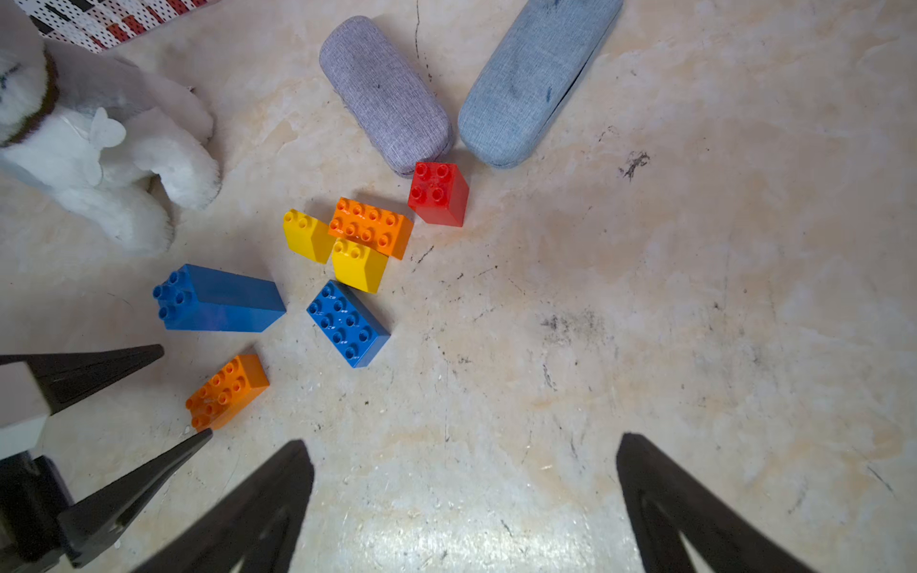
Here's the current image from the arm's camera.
**Question:** Given that the long blue brick seen at (205,299) won't move, must the yellow brick seen at (358,263) go left or right to reach it? Answer in JSON.
**Answer:** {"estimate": "left"}

**Question:** Answer up or down. In the frame, which way is the orange brick seen at (237,385) from the yellow brick seen at (358,263)? Answer in JSON.
**Answer:** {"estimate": "down"}

**Question:** Is the yellow brick seen at (358,263) less than 0.86 in wide? Answer in JSON.
**Answer:** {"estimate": false}

**Question:** Is the orange brick seen at (237,385) more than 0.7 in wide from edge to edge? Answer in JSON.
**Answer:** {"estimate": true}

**Question:** Assuming the long blue brick seen at (205,299) stays put, should the orange brick seen at (237,385) be carried down or up in the picture to reach it? Answer in JSON.
**Answer:** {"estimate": "up"}

**Question:** Is the long blue brick seen at (205,299) less than 3 in wide? Answer in JSON.
**Answer:** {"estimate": true}

**Question:** Must the orange brick seen at (237,385) go left or right to be in the horizontal centre of the picture? Answer in JSON.
**Answer:** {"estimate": "right"}

